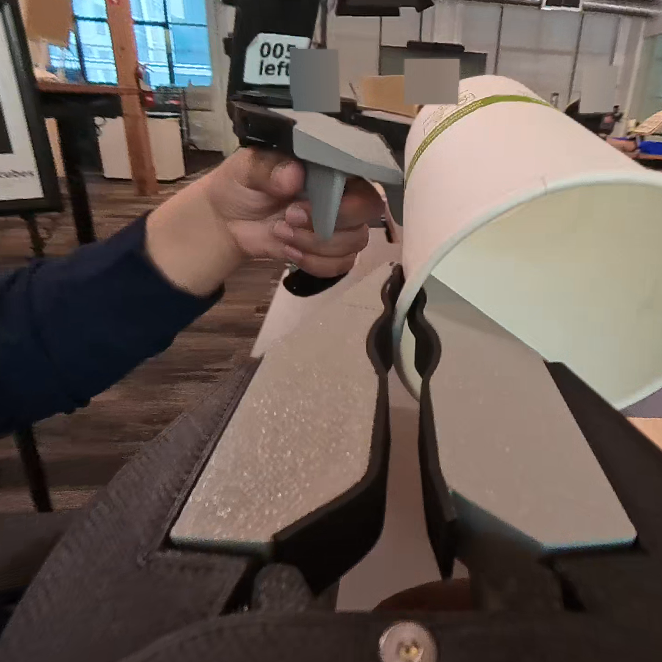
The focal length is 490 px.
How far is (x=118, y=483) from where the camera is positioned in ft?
0.255

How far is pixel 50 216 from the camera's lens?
3.897m

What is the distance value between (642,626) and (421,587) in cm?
20.5

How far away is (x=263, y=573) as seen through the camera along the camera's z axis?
64mm

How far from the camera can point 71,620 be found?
0.204 feet

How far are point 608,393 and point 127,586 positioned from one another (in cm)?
13.6

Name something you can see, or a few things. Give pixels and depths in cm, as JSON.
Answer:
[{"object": "cup", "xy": [549, 235], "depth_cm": 15.0}]

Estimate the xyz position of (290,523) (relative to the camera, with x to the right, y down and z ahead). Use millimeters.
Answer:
(-4, 26, 68)

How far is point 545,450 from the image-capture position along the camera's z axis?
0.073 meters

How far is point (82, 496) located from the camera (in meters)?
1.417

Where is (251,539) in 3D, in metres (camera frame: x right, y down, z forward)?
(-0.009, 0.027, 0.067)

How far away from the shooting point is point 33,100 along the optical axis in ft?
2.693

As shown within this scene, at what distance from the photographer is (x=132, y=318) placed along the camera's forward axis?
371 millimetres
